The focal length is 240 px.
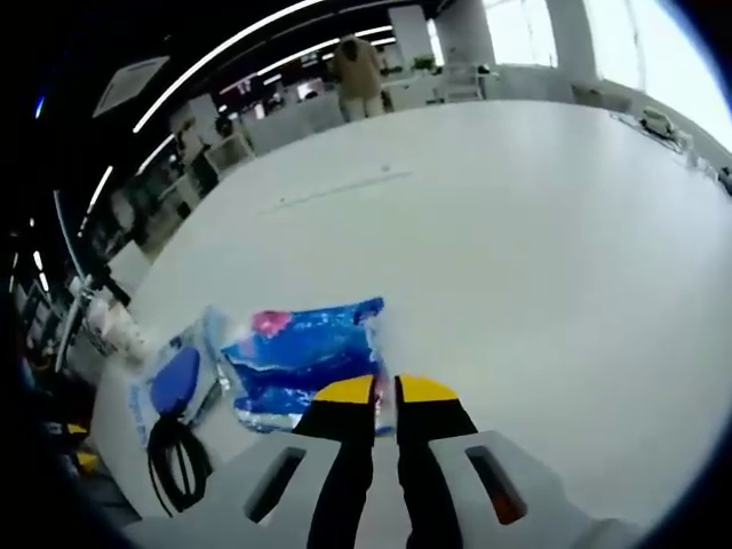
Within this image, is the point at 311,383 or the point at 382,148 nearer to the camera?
the point at 311,383

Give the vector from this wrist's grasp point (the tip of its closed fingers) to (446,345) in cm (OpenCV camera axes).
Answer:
(3.8, -0.2, 3.0)

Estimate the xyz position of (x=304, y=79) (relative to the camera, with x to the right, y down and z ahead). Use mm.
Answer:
(-952, -2535, 2414)

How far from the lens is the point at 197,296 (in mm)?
290

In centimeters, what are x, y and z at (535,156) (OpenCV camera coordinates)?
(26.9, -19.0, 31.1)

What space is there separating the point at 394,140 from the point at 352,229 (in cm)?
33.2

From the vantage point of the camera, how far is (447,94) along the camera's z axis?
7.821ft

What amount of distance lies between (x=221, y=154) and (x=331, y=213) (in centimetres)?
244.9

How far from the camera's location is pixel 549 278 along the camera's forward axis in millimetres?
166

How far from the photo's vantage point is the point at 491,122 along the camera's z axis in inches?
18.43

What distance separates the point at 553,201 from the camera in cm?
22.7

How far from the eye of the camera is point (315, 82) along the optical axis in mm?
2466

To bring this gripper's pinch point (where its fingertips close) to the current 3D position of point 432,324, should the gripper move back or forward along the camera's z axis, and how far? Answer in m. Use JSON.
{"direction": "forward", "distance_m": 0.045}

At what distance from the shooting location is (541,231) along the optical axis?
7.93 inches

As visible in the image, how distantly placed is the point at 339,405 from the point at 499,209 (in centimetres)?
25.1

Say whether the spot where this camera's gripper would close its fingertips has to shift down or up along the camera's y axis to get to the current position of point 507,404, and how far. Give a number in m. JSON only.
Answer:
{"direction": "down", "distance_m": 0.028}

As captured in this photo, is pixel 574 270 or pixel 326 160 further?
pixel 326 160

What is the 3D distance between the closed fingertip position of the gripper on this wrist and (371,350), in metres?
0.018

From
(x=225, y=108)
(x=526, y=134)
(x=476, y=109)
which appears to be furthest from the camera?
(x=225, y=108)

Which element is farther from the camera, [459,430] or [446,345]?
[446,345]

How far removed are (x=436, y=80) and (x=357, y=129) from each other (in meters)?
2.607

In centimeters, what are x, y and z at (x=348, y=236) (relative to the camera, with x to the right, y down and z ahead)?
(-3.2, -3.8, 27.7)

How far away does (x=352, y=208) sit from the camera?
1.046ft

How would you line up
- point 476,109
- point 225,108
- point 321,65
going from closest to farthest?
point 476,109 → point 321,65 → point 225,108

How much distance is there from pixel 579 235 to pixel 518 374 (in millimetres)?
165

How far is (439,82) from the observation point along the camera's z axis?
7.523 ft

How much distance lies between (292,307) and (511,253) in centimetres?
21.2
